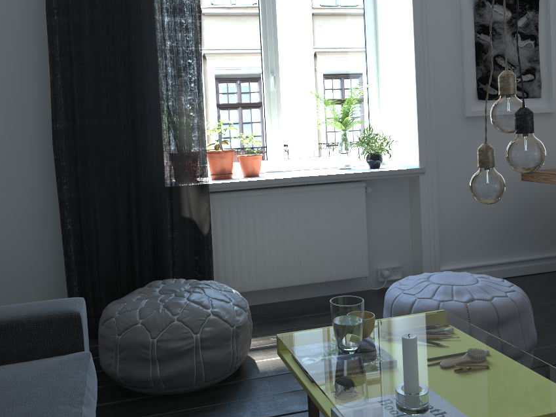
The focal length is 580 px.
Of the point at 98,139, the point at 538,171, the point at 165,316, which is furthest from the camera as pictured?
the point at 538,171

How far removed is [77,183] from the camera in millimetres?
2954

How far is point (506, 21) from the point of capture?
12.1 feet

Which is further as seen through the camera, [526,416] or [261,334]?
[526,416]

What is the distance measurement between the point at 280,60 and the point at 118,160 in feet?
4.55

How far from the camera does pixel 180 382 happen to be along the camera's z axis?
235 cm

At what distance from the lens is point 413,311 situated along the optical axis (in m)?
2.30

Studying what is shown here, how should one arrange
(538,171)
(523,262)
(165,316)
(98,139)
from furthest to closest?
(523,262) > (538,171) > (98,139) > (165,316)

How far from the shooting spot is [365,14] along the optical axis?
12.9 feet

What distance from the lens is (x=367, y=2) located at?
12.8 ft

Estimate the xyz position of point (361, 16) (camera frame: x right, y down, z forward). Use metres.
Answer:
(0.58, -1.34, 3.93)

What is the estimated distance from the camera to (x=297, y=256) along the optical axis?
350cm

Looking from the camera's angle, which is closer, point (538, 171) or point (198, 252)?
point (198, 252)

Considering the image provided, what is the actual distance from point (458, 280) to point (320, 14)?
7.18 feet

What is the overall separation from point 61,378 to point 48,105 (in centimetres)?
178

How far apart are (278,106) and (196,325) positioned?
74.6 inches

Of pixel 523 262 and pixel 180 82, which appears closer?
pixel 180 82

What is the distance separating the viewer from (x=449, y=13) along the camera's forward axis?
3571 mm

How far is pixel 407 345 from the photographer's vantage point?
4.33ft

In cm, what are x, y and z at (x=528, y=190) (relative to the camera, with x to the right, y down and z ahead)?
(168, -12, 387)

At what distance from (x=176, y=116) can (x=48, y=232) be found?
36.3 inches

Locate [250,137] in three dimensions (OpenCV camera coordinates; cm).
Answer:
(-17, -45, 362)

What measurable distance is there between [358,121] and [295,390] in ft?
6.27
